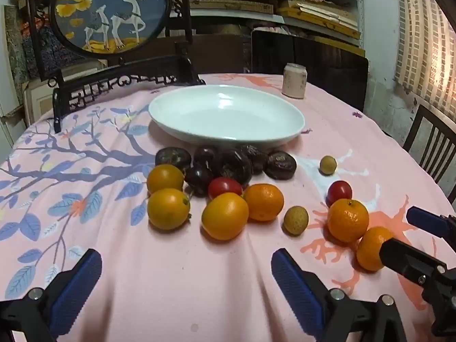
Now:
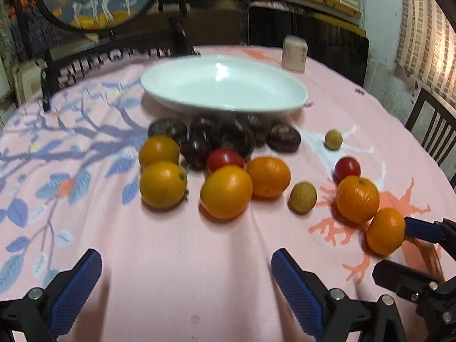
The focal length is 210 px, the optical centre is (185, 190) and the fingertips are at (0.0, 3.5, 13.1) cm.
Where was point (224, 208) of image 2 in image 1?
[222, 230]
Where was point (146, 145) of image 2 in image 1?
[154, 172]
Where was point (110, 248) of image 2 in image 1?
[118, 263]
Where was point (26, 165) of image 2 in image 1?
[37, 182]
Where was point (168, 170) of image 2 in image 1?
[173, 195]
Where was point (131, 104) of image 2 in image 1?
[139, 131]
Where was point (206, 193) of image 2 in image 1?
[207, 216]
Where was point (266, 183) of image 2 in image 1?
[261, 208]
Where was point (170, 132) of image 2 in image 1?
[175, 160]
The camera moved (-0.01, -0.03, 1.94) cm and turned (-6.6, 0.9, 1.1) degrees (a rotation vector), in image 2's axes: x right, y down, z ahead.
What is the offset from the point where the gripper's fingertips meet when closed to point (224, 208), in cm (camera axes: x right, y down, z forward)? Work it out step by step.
Same point in image 1: (222, 230)
Lens distortion: small
Without the rotation = (222, 230) rotated by (6.6, -0.9, -1.1) degrees = (219, 205)
Parallax in x = 219 − 224 = -5 px, too small to triangulate
Estimated depth ≈ 14.4 cm
Right of the camera = (x − centre x) × depth / focal length = (224 − 185) × 14.4 / 210 = 2.7 cm
Down from the camera = (y − centre y) × depth / focal length = (208 − 190) × 14.4 / 210 = 1.2 cm
Offset = (right, down, depth) − fingertips = (2.7, 1.2, 14.4) − (0.0, 3.5, 13.1) = (2.7, -2.3, 1.3) cm
Would the fingertips close on that exact spot? no
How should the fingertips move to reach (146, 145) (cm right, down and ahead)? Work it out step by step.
Same point in image 1: (154, 172)
Lens distortion: small
Without the rotation = (154, 172) rotated by (6.6, -0.9, -1.1) degrees = (149, 148)
Parallax in x = 149 − 146 = 3 px, too small to triangulate
Estimated depth ≈ 18.0 cm
Right of the camera = (x − centre x) × depth / focal length = (146 − 185) × 18.0 / 210 = -3.3 cm
Down from the camera = (y − centre y) × depth / focal length = (145 − 190) × 18.0 / 210 = -3.9 cm
Offset = (right, down, depth) − fingertips = (-3.3, -3.9, 18.0) − (0.0, 3.5, 13.1) = (-3.3, -7.4, 4.9) cm
Would the fingertips close on that exact spot? no
